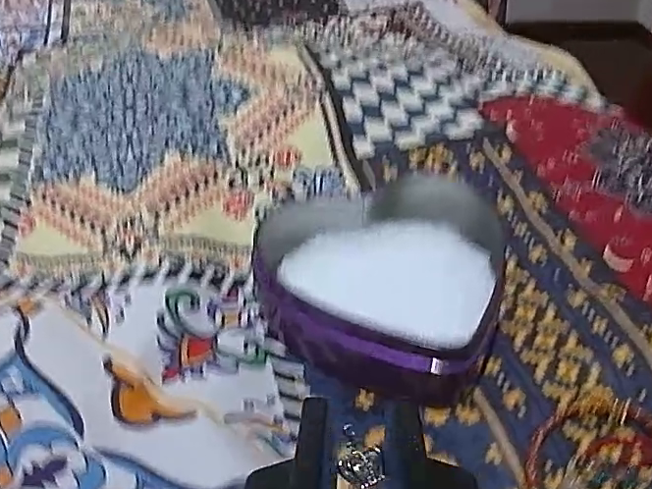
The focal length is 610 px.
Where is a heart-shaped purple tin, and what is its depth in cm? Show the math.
Pixel: (353, 353)
Endpoints: (253, 262), (499, 300)
Size in pixels = √((499 - 253)² + (300 - 262)²) = 249 px
Actual size ≈ 9.0 cm
Depth = focal length × actual size / size in pixels = 610 × 9.0 / 249 = 22.0 cm
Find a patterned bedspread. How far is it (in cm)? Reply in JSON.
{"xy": [16, 357], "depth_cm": 17.9}
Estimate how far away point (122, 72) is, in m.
0.336
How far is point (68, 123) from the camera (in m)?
0.302
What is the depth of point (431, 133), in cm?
34.1
